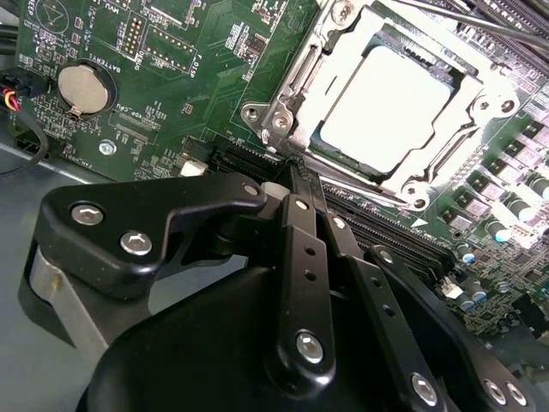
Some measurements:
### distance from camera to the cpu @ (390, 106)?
Around 138 mm

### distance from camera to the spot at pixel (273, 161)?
Around 160 mm

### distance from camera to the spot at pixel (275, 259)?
Around 95 mm

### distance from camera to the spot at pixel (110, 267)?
Around 67 mm

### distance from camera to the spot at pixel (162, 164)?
Around 163 mm

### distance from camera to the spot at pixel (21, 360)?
Around 221 mm

